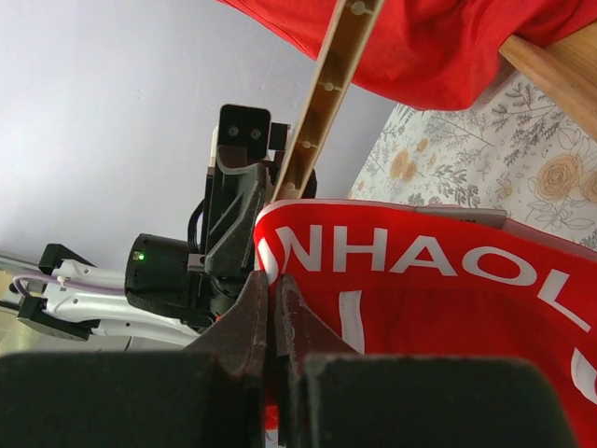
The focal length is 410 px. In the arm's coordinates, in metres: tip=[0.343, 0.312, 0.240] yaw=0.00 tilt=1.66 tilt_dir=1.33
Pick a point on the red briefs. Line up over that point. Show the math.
Red briefs: pixel (474, 309)
Where the gripper would land: (357, 300)
Gap right in the image ≈ 0.012 m
Gap up in the image ≈ 0.001 m
Image right, in the arm's axes = (cos(yaw), sin(yaw)) = (cos(0.00), sin(0.00)) = (1.000, 0.000)
Image up, in the arm's axes = (-sin(yaw), cos(yaw)) = (0.000, 1.000)
Move = gap right × image right + gap up × image up = 0.012 × (1.000, 0.000) + 0.001 × (0.000, 1.000) = (0.012, 0.001) m
Goal = tip + move = (0.343, 0.312) + (0.012, 0.001) = (0.355, 0.313) m
Length of the move = √(0.012² + 0.001²) = 0.012 m
Lined up already (within 0.02 m)? 0.012 < 0.02, so yes
